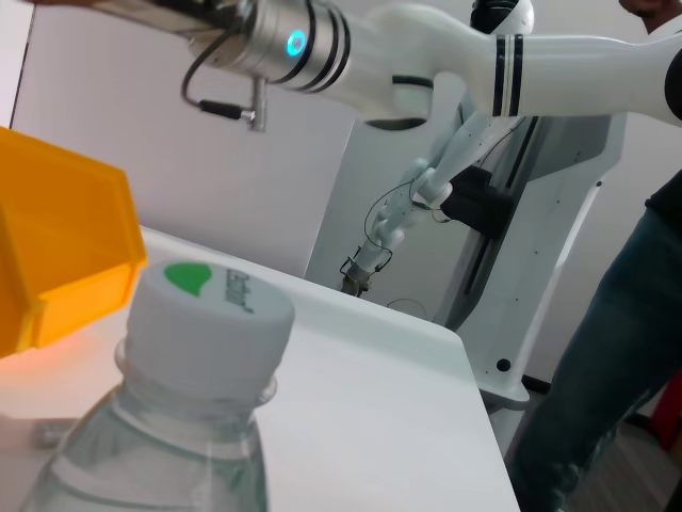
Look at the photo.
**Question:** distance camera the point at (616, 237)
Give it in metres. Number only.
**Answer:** 2.76

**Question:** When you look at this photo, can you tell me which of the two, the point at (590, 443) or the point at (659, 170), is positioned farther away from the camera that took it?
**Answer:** point at (659, 170)

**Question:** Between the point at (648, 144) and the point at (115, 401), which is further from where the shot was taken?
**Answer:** point at (648, 144)

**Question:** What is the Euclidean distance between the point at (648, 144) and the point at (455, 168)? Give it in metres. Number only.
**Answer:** 1.21

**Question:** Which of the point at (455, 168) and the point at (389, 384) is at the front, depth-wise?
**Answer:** point at (389, 384)

